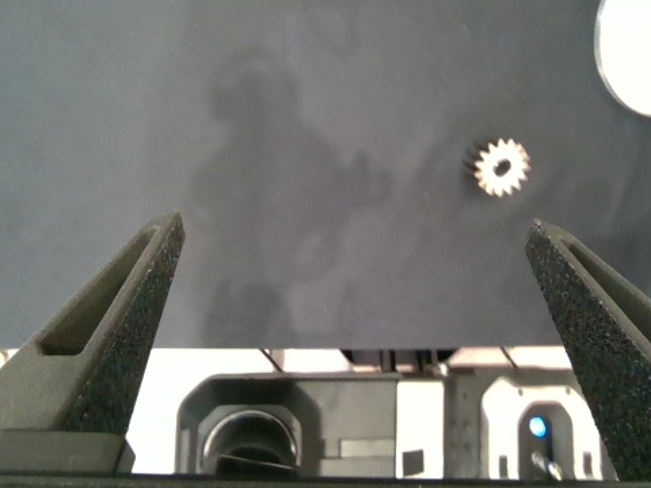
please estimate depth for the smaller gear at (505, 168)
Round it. 34 cm
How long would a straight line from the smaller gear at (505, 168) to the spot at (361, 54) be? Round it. 14 cm
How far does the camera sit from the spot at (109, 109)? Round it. 31 cm
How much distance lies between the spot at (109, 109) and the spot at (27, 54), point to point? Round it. 6 cm
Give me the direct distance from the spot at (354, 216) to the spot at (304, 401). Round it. 21 cm
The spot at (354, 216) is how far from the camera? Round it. 36 cm
